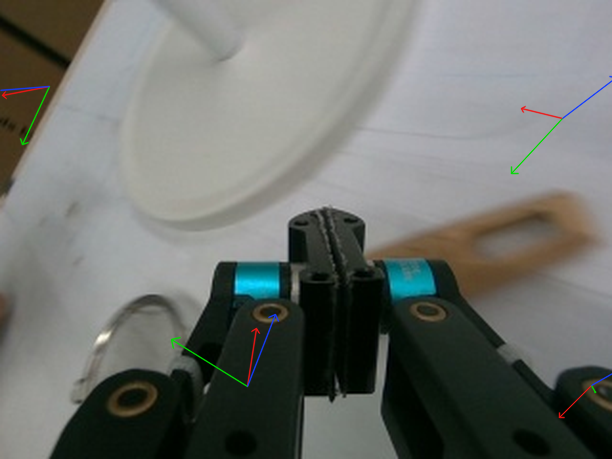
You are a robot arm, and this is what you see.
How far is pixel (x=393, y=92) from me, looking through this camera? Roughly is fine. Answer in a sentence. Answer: The estimated depth of pixel (x=393, y=92) from the camera is 164 mm.
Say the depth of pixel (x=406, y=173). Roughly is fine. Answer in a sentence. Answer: Pixel (x=406, y=173) is at a depth of 149 mm.
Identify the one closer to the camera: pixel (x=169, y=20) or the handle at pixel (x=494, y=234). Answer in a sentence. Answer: Between pixel (x=169, y=20) and the handle at pixel (x=494, y=234), the one that comes first in depth is the handle at pixel (x=494, y=234).
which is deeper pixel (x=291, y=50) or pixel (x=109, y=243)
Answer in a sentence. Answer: Between pixel (x=291, y=50) and pixel (x=109, y=243), the more distant from the lens is pixel (x=109, y=243).
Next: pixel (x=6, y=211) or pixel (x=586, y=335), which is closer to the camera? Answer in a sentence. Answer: When pixel (x=6, y=211) and pixel (x=586, y=335) are compared by distance to the camera, the closer is pixel (x=586, y=335).
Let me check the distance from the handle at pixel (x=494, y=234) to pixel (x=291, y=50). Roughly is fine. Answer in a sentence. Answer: In the real scene, the handle at pixel (x=494, y=234) and pixel (x=291, y=50) are separated by 126 mm, point to point.
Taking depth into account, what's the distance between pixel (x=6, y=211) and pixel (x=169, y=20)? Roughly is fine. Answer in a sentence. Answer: Measured point to point, pixel (x=6, y=211) and pixel (x=169, y=20) are 276 mm apart.
